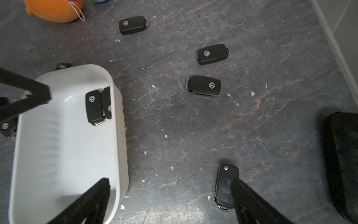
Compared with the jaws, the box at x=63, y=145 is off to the left.
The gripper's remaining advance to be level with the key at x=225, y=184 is 0.078 meters.
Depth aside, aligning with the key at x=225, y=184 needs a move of 0.090 meters right and 0.109 meters down.
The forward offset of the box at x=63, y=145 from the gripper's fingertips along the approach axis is 0.138 meters.
